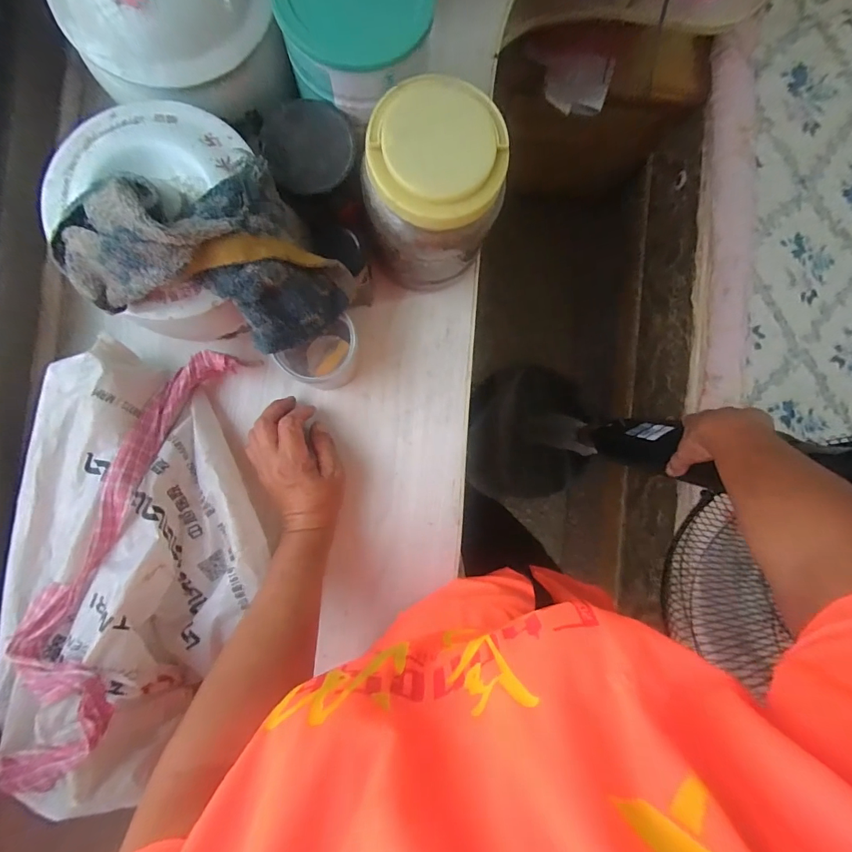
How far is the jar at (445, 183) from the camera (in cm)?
39.0
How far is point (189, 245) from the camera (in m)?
0.27
